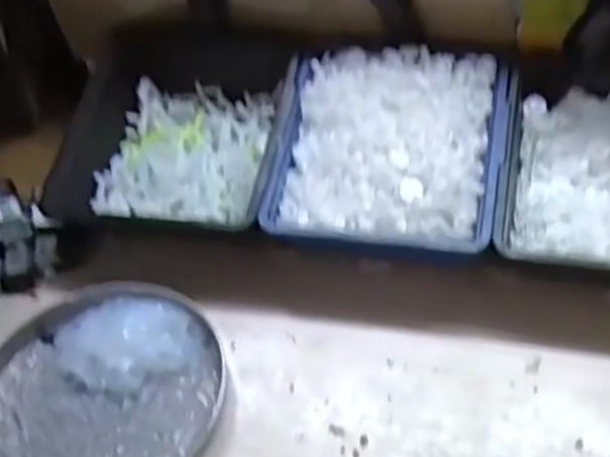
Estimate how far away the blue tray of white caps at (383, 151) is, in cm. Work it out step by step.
Edge pixels: (265, 154), (504, 154)
Actual span ≈ 15.8 cm
Span in pixels = 504 − 265 = 239 px
Focal length ≈ 760 px
Depth = focal length × actual span ÷ span in pixels = 760 × 15.8 ÷ 239 = 50.2 cm
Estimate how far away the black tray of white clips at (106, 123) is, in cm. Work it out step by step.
Edge pixels: (42, 203), (276, 37)
Actual span ≈ 20.6 cm
Span in pixels = √((276 − 42)² + (203 − 37)²) = 287 px
Depth = focal length × actual span ÷ span in pixels = 760 × 20.6 ÷ 287 = 54.6 cm
